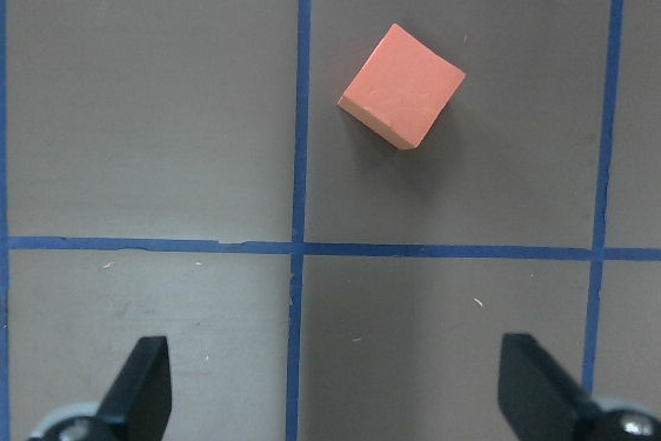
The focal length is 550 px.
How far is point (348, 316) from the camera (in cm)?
45.0
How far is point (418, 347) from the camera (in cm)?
45.1
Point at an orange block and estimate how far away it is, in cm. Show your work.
Pixel: (398, 93)
Edges: (366, 63), (437, 115)
Apparent size = sqrt((437 - 366)**2 + (115 - 63)**2) = 88 px
True size ~ 6.0 cm
Distance = focal length * true size / apparent size = 550 * 6.0 / 88 = 37.5 cm
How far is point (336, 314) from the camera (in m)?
0.450
